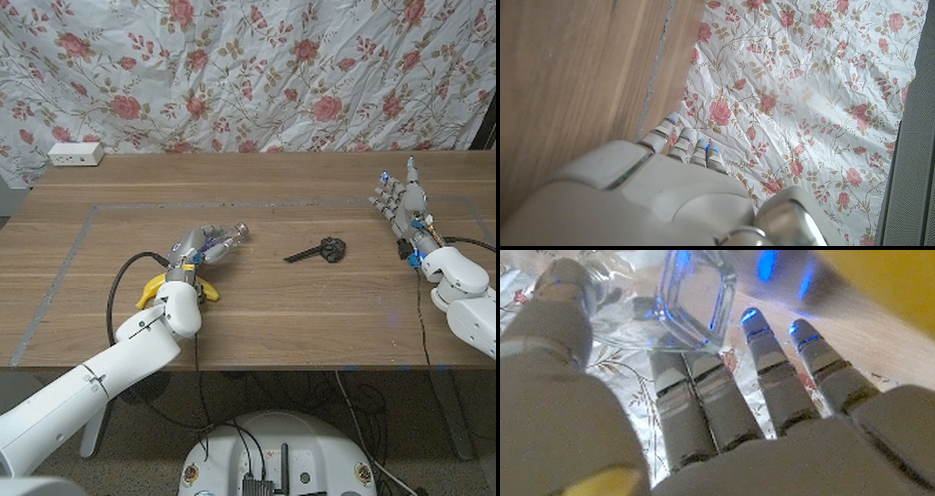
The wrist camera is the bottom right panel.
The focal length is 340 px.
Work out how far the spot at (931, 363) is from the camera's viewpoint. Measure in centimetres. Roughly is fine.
20 centimeters
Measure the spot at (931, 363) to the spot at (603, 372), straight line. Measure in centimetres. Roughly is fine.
50 centimeters
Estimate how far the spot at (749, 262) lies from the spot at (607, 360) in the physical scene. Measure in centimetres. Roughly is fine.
48 centimeters
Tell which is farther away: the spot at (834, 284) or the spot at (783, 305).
the spot at (783, 305)
